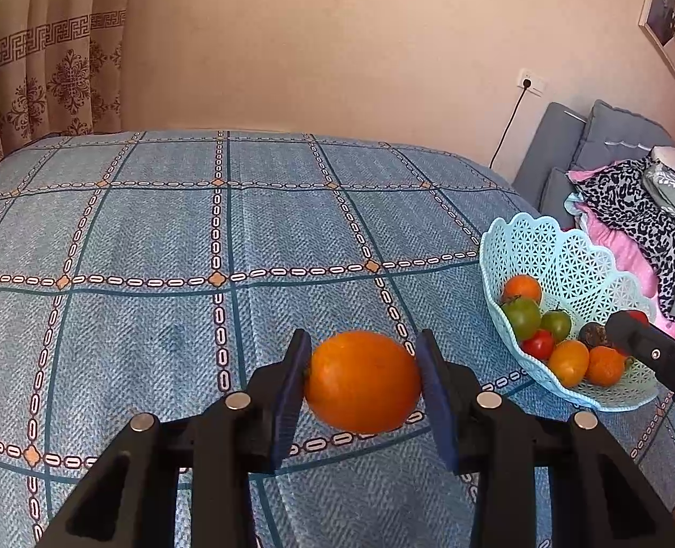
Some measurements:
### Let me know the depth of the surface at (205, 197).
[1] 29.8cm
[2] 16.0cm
[1]

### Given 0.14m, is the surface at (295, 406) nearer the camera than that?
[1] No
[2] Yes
[2]

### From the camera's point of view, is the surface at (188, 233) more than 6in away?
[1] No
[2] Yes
[2]

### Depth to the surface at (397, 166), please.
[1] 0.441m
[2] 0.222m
[1]

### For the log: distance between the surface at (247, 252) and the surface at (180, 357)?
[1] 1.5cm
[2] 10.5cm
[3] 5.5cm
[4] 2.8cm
[2]

